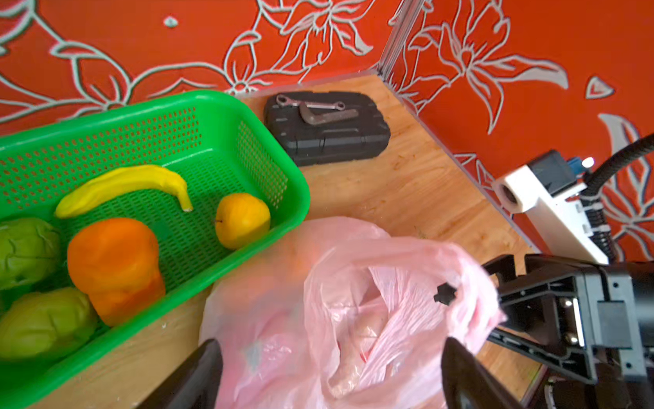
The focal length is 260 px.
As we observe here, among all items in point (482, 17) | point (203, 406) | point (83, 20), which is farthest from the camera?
point (482, 17)

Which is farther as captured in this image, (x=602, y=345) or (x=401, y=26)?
(x=401, y=26)

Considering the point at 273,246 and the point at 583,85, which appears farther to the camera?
the point at 583,85

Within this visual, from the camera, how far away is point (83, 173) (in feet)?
1.20

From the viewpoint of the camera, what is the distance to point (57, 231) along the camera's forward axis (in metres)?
0.32

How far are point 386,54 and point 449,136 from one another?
11.66 inches

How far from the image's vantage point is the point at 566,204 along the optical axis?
0.667 feet

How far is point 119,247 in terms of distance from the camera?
0.27 m

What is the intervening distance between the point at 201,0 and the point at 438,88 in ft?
1.94

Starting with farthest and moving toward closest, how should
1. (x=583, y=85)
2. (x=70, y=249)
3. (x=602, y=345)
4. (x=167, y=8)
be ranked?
(x=583, y=85) → (x=167, y=8) → (x=70, y=249) → (x=602, y=345)

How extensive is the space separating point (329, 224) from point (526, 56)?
54.9cm

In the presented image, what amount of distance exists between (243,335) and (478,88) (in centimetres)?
70.7

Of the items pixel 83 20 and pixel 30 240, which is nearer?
pixel 30 240

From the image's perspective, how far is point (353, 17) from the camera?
62.5 centimetres

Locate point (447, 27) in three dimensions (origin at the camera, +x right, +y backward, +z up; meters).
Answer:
(0.300, -0.648, 0.412)

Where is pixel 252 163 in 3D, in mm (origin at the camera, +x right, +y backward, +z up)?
(-127, -449, 66)

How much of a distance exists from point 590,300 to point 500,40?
606 millimetres

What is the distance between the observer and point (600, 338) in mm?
165

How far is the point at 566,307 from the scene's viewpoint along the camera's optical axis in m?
0.17

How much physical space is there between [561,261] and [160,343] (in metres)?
0.42

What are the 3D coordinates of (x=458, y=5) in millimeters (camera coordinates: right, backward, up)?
(311, -612, 438)

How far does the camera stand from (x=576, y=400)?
0.38 m

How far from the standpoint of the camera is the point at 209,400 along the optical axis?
8.8 centimetres
